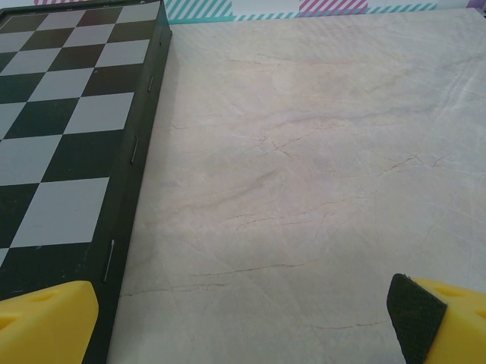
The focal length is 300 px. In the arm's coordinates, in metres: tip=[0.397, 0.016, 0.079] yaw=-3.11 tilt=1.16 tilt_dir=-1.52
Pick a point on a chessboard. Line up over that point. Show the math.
Chessboard: pixel (83, 64)
Spot straight below the gripper: (252, 344)
Error right in the image ≈ -0.130 m
Error up in the image ≈ 0.198 m
Image right, in the arm's axes = (cos(yaw), sin(yaw)) = (cos(-3.11), sin(-3.11)) = (-1.000, -0.032)
Image up, in the arm's axes = (-sin(yaw), cos(yaw)) = (0.032, -1.000)
Move = error right × image right + error up × image up = -0.130 × (-1.000, -0.032) + 0.198 × (0.032, -1.000) = (0.136, -0.194) m
New position = tip + move = (0.397, 0.016) + (0.136, -0.194) = (0.533, -0.178) m
Distance to move = √(0.136² + (-0.194)²) = 0.237 m
Already lined up (within 0.02 m)? 0.237 ≥ 0.02, so no
